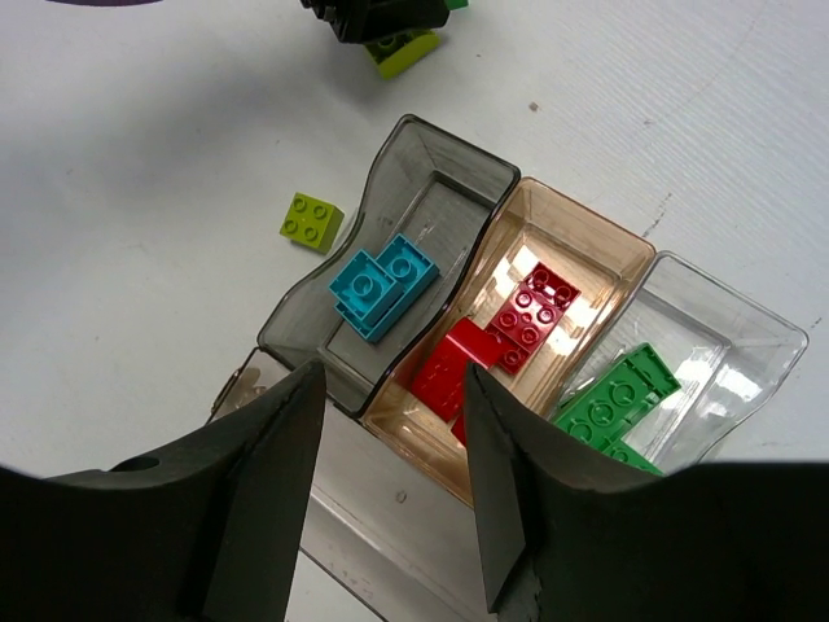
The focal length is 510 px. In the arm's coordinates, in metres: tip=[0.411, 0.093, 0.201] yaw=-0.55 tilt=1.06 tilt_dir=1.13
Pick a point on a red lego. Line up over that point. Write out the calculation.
Red lego: pixel (438, 381)
Spot straight below the gripper: (455, 389)
Offset right in the image: about -0.011 m
Offset up in the image: about 0.005 m
Image right, in the arm's axes = (cos(yaw), sin(yaw)) = (cos(-0.55), sin(-0.55)) = (0.853, -0.523)
Image up, in the arm's axes = (-sin(yaw), cos(yaw)) = (0.523, 0.853)
Move = offset right * image right + offset up * image up = -0.011 * (0.853, -0.523) + 0.005 * (0.523, 0.853) = (-0.007, 0.010) m
Goal = tip + move = (0.411, 0.093) + (-0.007, 0.010) = (0.404, 0.103) m
Length of the move = sqrt((-0.007)^2 + 0.010^2) = 0.012 m
Already lined up (within 0.02 m)? 0.012 < 0.02, so yes
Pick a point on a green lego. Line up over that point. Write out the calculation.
Green lego: pixel (312, 223)
Spot straight below the gripper: (455, 389)
Offset right in the image: about -0.098 m
Offset up in the image: about 0.111 m
Image right, in the arm's axes = (cos(yaw), sin(yaw)) = (cos(-0.55), sin(-0.55)) = (0.853, -0.523)
Image up, in the arm's axes = (-sin(yaw), cos(yaw)) = (0.523, 0.853)
Move = offset right * image right + offset up * image up = -0.098 * (0.853, -0.523) + 0.111 * (0.523, 0.853) = (-0.026, 0.146) m
Goal = tip + move = (0.411, 0.093) + (-0.026, 0.146) = (0.385, 0.239) m
Length of the move = sqrt((-0.026)^2 + 0.146^2) = 0.148 m
Already lined up (within 0.02 m)? 0.148 >= 0.02, so no
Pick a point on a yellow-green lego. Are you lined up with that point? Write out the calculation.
Yellow-green lego: pixel (398, 52)
Spot straight below the gripper: (455, 389)
Offset right in the image: about -0.039 m
Offset up in the image: about 0.227 m
Image right, in the arm's axes = (cos(yaw), sin(yaw)) = (cos(-0.55), sin(-0.55)) = (0.853, -0.523)
Image up, in the arm's axes = (-sin(yaw), cos(yaw)) = (0.523, 0.853)
Move = offset right * image right + offset up * image up = -0.039 * (0.853, -0.523) + 0.227 * (0.523, 0.853) = (0.085, 0.214) m
Goal = tip + move = (0.411, 0.093) + (0.085, 0.214) = (0.496, 0.307) m
Length of the move = sqrt(0.085^2 + 0.214^2) = 0.230 m
Lined up (within 0.02 m)? 0.230 >= 0.02, so no
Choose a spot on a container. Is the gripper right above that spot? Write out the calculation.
Container: pixel (729, 350)
Spot straight below the gripper: (455, 389)
Offset right in the image: about 0.159 m
Offset up in the image: about 0.024 m
Image right, in the arm's axes = (cos(yaw), sin(yaw)) = (cos(-0.55), sin(-0.55)) = (0.853, -0.523)
Image up, in the arm's axes = (-sin(yaw), cos(yaw)) = (0.523, 0.853)
Move = offset right * image right + offset up * image up = 0.159 * (0.853, -0.523) + 0.024 * (0.523, 0.853) = (0.148, -0.063) m
Goal = tip + move = (0.411, 0.093) + (0.148, -0.063) = (0.559, 0.030) m
Length of the move = sqrt(0.148^2 + (-0.063)^2) = 0.161 m
Lined up (within 0.02 m)? 0.161 >= 0.02, so no
